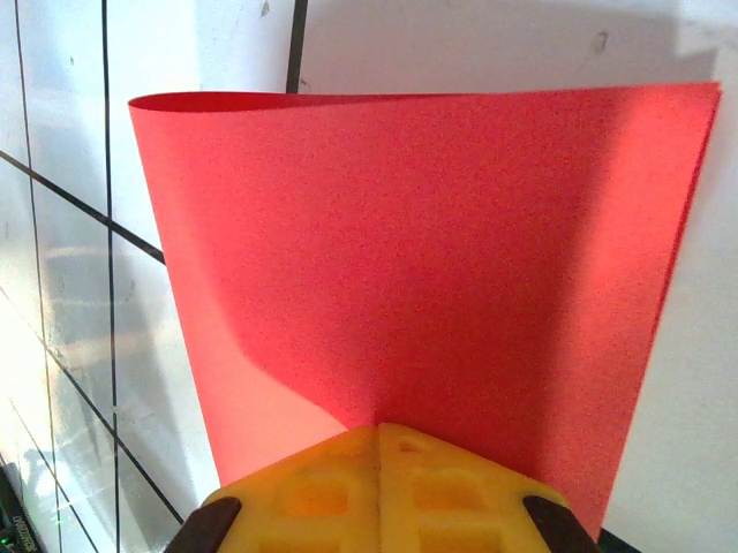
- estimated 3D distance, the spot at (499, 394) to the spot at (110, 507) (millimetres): 241
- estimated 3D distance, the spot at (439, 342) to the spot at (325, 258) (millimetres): 25
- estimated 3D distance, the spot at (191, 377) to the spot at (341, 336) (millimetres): 84
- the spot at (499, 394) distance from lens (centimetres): 7.1
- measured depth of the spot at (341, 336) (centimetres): 8.6
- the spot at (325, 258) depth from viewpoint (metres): 0.083
